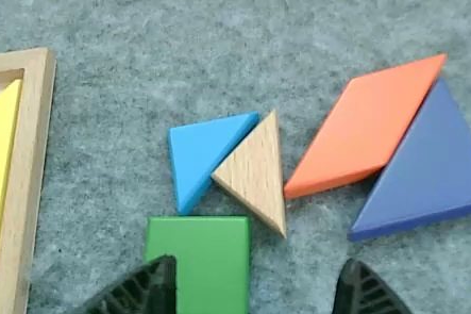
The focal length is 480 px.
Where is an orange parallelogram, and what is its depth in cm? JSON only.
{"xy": [364, 138], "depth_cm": 16.0}
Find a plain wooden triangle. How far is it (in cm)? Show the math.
Pixel: (257, 179)
Edge pixels: (214, 178), (281, 173)
Span in the image = √((281 - 214)² + (178 - 173)²) = 67 px
Actual span ≈ 2.3 cm
Distance from the camera = focal length · actual span / span in the image = 480 · 2.3 / 67 = 16.5 cm
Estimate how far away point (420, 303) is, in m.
0.145
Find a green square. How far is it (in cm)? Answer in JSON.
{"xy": [198, 269], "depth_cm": 15.4}
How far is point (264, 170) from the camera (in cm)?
16.2
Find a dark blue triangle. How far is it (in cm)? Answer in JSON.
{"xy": [427, 179], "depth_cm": 14.9}
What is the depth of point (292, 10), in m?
0.198
